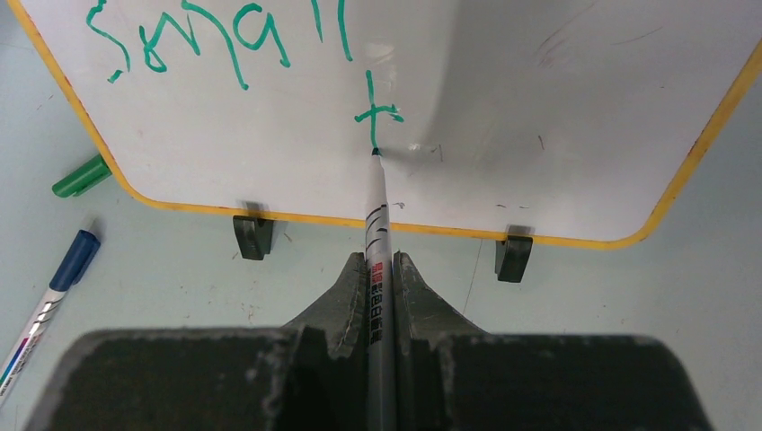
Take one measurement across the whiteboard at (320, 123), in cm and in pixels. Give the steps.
Actual span ~ 29.8 cm
Edges: (85, 123), (722, 123)
Span in pixels = 722 - 85 = 637 px
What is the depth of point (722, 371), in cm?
21.7
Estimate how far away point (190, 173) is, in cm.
21.6
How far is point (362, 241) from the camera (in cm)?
24.3
